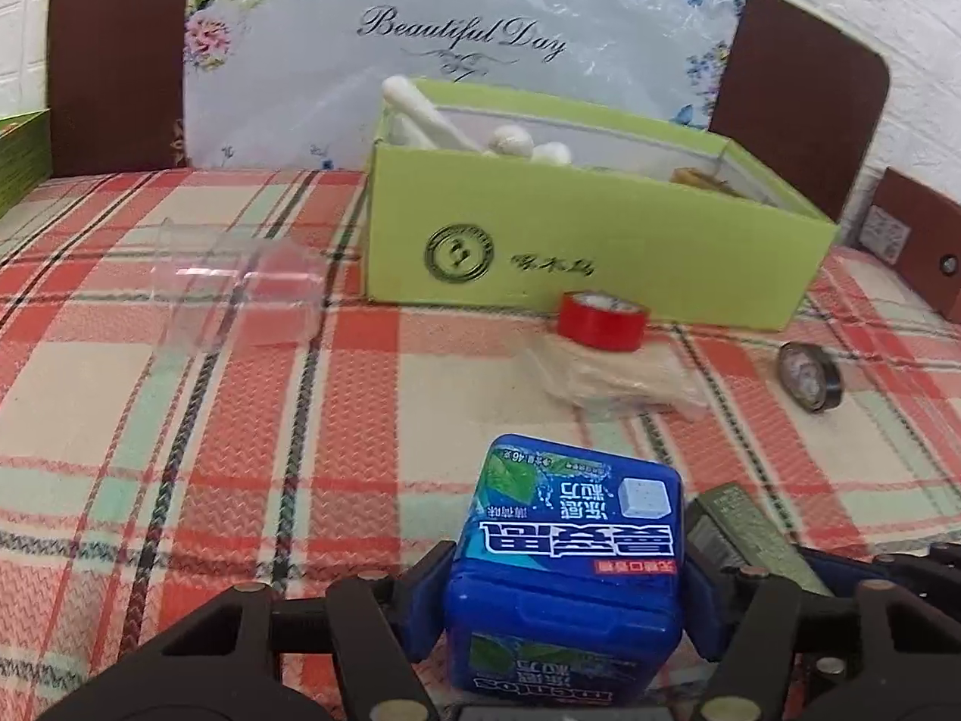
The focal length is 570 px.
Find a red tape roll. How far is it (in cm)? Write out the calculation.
Location: (603, 322)
Endpoints: (559, 311), (644, 332)
Size in the image = √((644 − 559)² + (332 − 311)²) = 88 px
Real size ≈ 4.4 cm
Depth = focal length × real size / size in the image = 570 × 4.4 / 88 = 28.5 cm
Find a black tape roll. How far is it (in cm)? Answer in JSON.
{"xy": [809, 373], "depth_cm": 30.1}
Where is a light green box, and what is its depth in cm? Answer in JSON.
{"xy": [468, 229], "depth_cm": 26.1}
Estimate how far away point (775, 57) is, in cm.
43.5
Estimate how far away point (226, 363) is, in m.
0.223
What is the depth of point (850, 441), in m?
0.293
